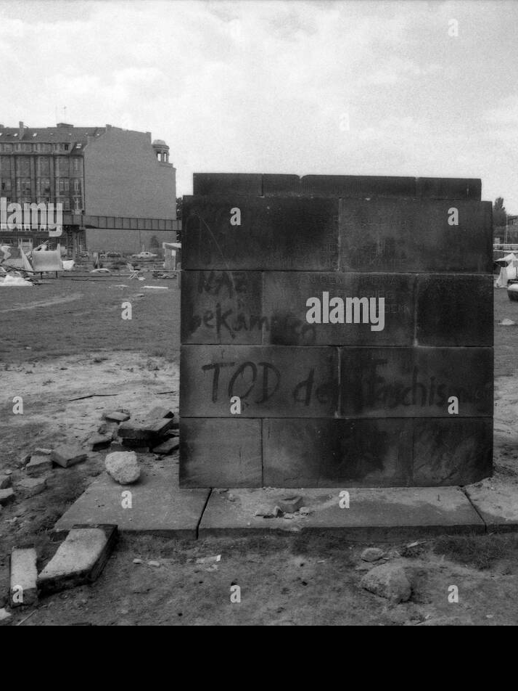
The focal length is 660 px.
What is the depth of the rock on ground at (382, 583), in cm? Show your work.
Opposite edges: (359, 583), (411, 583)
Actual size: about 30.6 cm
Size in pixels = 411 - 359 = 52 px
Distance = focal length * actual size / size in pixels = 660 * 30.6 / 52 = 388.4 cm
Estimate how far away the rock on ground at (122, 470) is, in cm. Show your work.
Opposite edges: (104, 468), (141, 468)
Actual size: about 29.8 cm
Size in pixels = 141 - 104 = 37 px
Distance = focal length * actual size / size in pixels = 660 * 29.8 / 37 = 531.6 cm
